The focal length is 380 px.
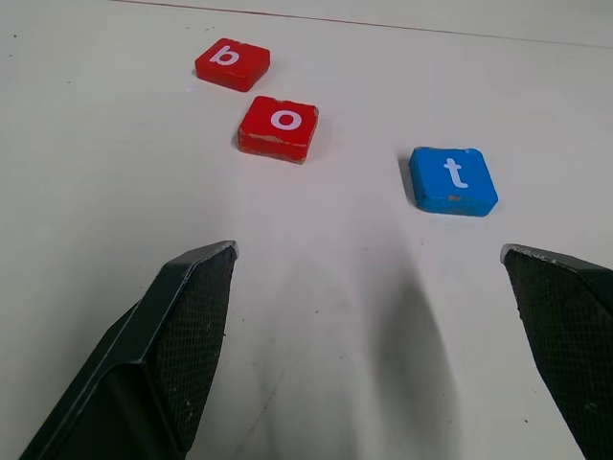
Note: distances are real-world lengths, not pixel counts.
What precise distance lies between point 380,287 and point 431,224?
0.041 metres

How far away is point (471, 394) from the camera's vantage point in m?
0.117

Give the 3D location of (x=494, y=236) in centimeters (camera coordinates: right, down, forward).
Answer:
(8.2, 0.3, 16.0)

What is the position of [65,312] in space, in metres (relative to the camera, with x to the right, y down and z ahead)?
(-0.074, 0.026, 0.118)

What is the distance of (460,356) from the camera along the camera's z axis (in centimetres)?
12.5

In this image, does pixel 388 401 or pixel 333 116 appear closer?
pixel 388 401

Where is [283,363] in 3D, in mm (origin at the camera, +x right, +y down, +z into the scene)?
(-6, 42, 117)

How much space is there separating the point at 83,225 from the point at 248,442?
0.317ft

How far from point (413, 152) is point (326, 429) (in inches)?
4.65

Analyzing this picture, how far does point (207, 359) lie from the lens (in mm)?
80

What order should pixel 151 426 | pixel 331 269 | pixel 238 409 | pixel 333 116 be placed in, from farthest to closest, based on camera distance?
pixel 333 116, pixel 331 269, pixel 238 409, pixel 151 426

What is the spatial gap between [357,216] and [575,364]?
9.7cm

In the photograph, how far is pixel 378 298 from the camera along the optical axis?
0.135 meters

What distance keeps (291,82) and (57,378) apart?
173mm

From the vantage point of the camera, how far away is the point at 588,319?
68 millimetres

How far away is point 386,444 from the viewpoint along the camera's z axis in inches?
4.20

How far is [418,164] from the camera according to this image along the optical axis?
16.2 centimetres

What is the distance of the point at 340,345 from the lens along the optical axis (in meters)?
0.123

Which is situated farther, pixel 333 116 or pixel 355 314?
pixel 333 116

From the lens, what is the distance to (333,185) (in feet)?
0.555

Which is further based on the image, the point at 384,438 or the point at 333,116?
the point at 333,116

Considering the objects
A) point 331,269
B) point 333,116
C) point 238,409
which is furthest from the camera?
point 333,116
